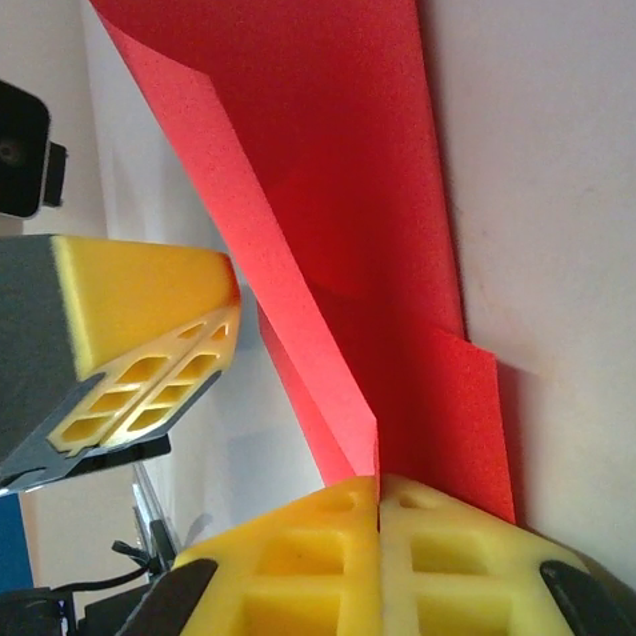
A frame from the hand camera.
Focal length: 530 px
Compared with the fingertips, the red paper at (290, 103) sits off to the side by 14 mm to the left.
The remaining forward travel before the fingers are even with the red paper at (290, 103) is 20 mm.
